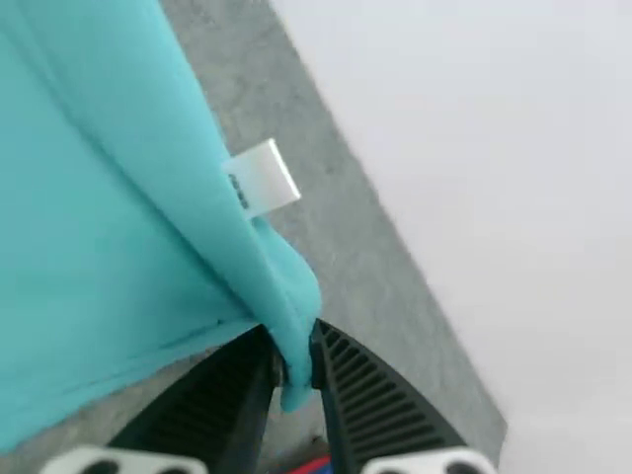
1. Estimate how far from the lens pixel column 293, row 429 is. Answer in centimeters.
Depth: 31.0 cm.
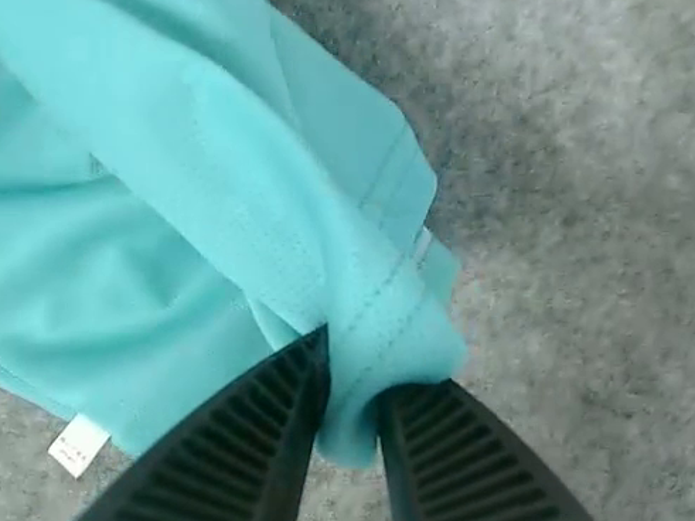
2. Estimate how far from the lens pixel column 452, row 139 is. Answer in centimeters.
Depth: 23.1 cm.
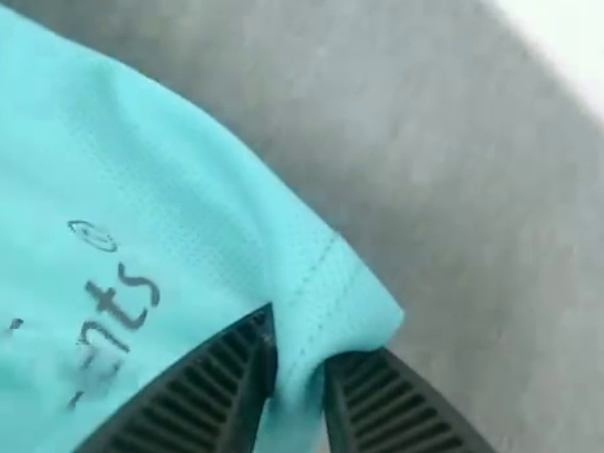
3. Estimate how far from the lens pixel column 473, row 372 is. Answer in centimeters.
Depth: 31.1 cm.
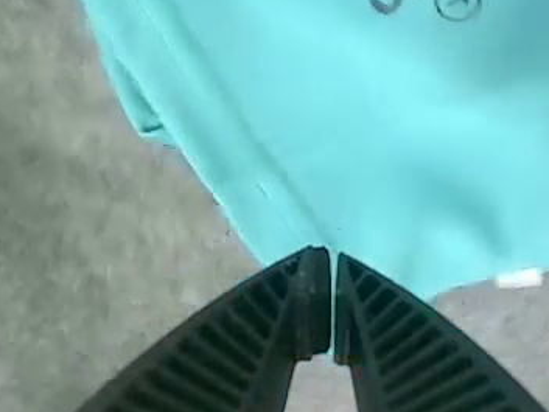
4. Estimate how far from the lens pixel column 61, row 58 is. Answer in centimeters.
Depth: 21.8 cm.
